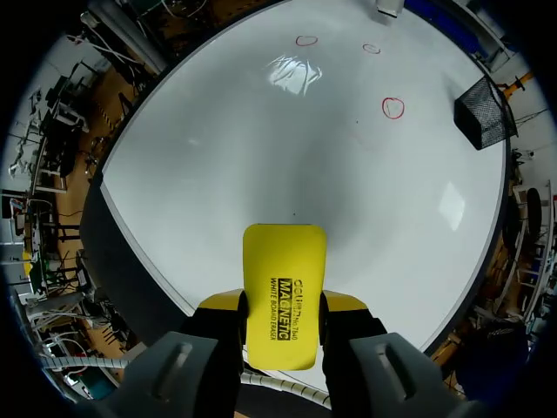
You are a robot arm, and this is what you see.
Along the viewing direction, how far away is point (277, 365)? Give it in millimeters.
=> 86 mm
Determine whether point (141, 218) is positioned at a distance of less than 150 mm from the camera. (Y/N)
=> N
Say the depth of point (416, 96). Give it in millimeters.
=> 165 mm
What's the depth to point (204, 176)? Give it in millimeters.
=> 181 mm
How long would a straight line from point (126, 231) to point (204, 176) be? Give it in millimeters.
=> 152 mm
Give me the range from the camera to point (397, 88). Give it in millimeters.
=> 168 mm
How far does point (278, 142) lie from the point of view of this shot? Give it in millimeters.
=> 176 mm
